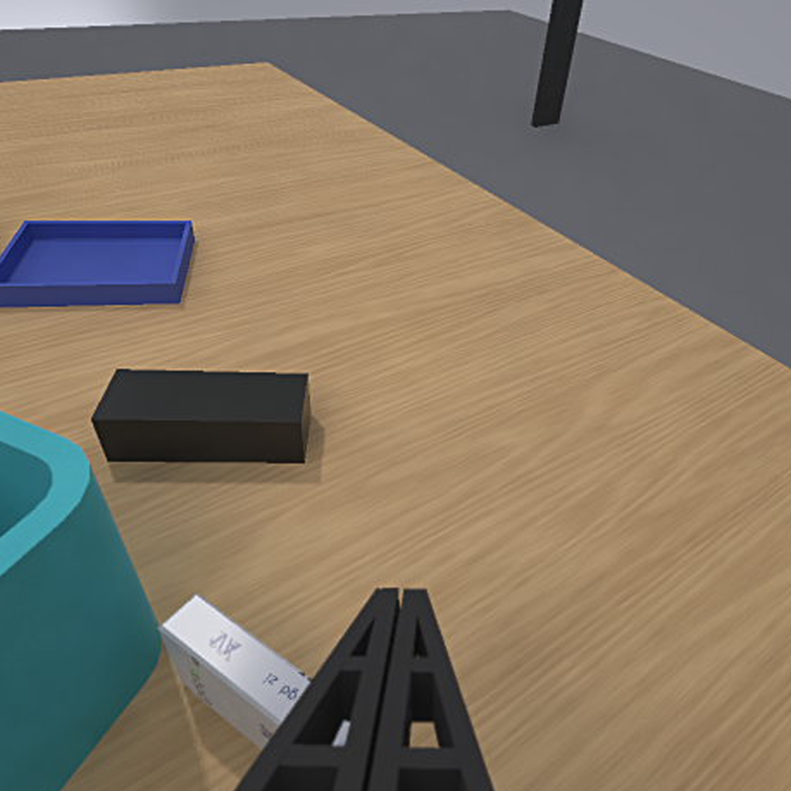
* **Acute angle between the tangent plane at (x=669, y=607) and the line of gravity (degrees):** 90°
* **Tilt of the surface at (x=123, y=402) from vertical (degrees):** 90°
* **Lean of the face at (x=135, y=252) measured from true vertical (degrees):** 90°
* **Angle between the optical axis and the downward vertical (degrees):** 50°
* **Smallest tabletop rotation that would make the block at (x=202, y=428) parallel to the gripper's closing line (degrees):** 5°
